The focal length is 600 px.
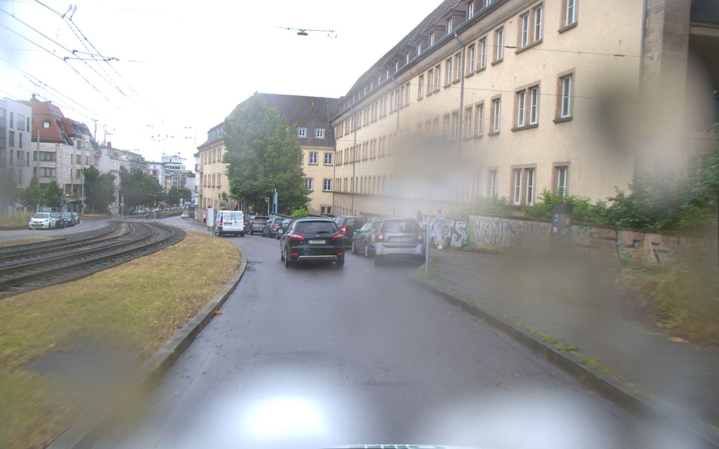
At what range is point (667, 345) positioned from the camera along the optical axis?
646 centimetres

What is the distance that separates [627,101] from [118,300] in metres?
19.7

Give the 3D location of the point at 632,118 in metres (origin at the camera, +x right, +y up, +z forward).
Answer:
(9.81, 3.58, 22.23)

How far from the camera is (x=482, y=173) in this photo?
36.0 metres

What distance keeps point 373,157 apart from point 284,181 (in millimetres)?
10029

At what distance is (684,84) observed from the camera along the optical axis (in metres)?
25.3

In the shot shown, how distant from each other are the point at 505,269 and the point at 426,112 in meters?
32.5

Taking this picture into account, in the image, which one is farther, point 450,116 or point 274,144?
point 274,144

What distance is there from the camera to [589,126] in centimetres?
2500

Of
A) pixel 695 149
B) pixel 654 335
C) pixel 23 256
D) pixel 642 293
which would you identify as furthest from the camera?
pixel 695 149

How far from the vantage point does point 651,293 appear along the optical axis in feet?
26.4

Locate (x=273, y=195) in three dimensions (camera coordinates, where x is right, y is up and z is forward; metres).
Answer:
(-10.01, 2.60, 66.29)

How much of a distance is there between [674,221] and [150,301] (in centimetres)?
1451

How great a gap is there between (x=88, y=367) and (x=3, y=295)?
640cm

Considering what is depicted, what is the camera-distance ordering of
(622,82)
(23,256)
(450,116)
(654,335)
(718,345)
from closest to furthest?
(718,345) → (654,335) → (23,256) → (622,82) → (450,116)

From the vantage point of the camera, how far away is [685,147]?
2133cm

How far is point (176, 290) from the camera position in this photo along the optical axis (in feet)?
36.3

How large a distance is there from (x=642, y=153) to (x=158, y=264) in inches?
659

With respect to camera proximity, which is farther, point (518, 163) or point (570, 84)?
point (518, 163)

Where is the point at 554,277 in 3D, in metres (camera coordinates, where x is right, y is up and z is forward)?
(3.54, -1.00, 11.32)

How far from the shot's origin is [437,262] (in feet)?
59.6

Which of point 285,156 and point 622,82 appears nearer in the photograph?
point 622,82

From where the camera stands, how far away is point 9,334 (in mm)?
6696
